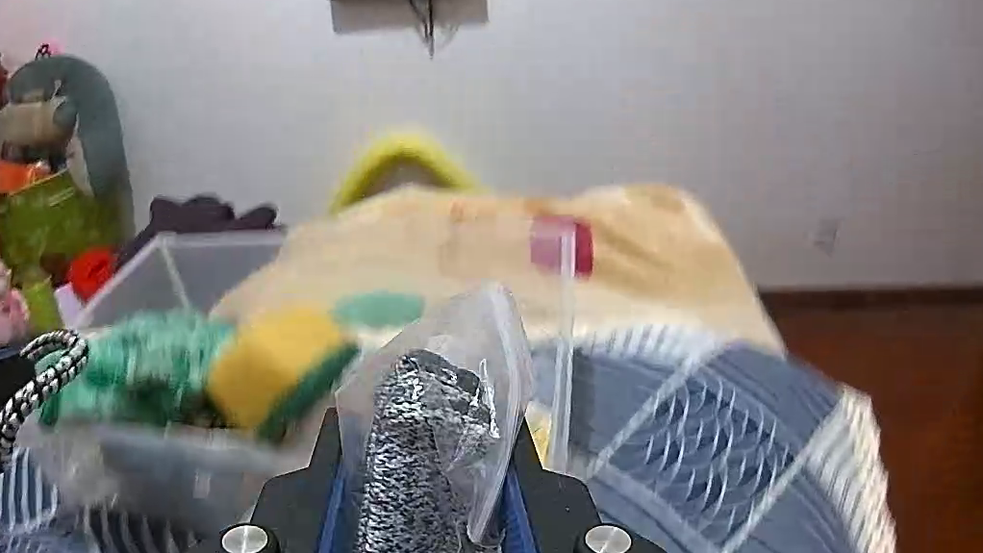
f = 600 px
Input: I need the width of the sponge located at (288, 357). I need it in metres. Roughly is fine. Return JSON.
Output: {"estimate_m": 0.04}
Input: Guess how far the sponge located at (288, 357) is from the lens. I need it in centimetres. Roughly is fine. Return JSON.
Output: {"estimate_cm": 19}
